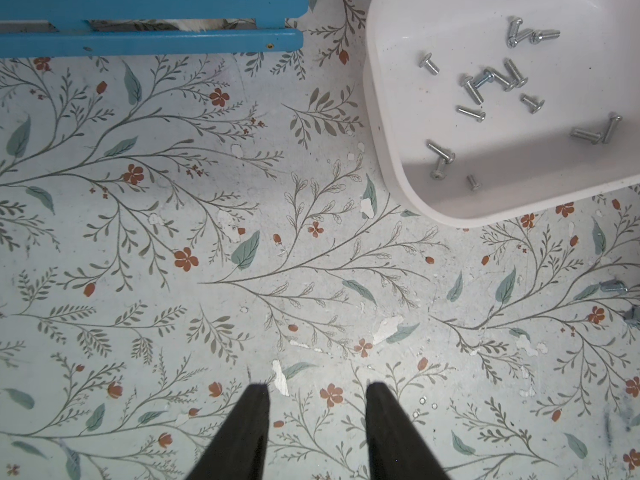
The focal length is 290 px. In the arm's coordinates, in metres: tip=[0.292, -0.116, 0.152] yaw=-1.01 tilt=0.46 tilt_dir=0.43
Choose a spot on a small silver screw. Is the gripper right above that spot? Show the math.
Small silver screw: pixel (614, 117)
Where the gripper would land: (314, 296)
Error right in the picture ≈ 0.258 m
Error up in the picture ≈ 0.142 m
Picture right, in the arm's axes = (cos(yaw), sin(yaw)) = (cos(-1.01), sin(-1.01)) = (0.532, -0.847)
Picture up, in the arm's axes = (-sin(yaw), cos(yaw)) = (0.847, 0.532)
Move = error right * picture right + error up * picture up = 0.258 * (0.532, -0.847) + 0.142 * (0.847, 0.532) = (0.258, -0.143) m
Target = tip + move = (0.292, -0.116) + (0.258, -0.143) = (0.550, -0.259) m
Distance to move = sqrt(0.258^2 + (-0.143)^2) = 0.295 m
Lined up (within 0.02 m)? 0.295 >= 0.02, so no
